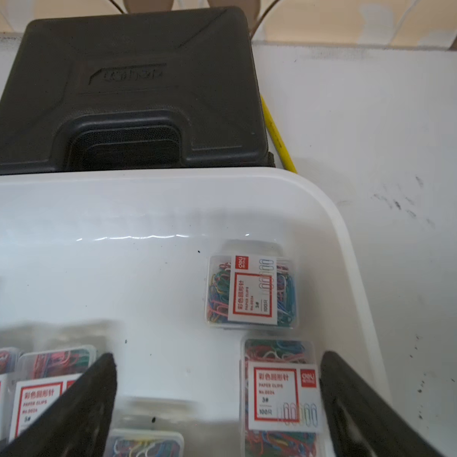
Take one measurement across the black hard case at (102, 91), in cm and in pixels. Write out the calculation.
Real size ≈ 23.3 cm
Edges: (2, 95), (258, 86)
Size in the image = √((258 − 2)² + (95 − 86)²) = 256 px
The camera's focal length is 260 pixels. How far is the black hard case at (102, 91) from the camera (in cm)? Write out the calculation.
Distance = focal length × real size / size in the image = 260 × 23.3 / 256 = 23.7 cm
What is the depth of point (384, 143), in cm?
28.1
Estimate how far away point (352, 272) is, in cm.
15.4
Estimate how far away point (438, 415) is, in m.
0.183
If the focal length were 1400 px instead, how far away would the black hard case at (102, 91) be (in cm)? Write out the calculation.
Distance = focal length × real size / size in the image = 1400 × 23.3 / 256 = 127.4 cm
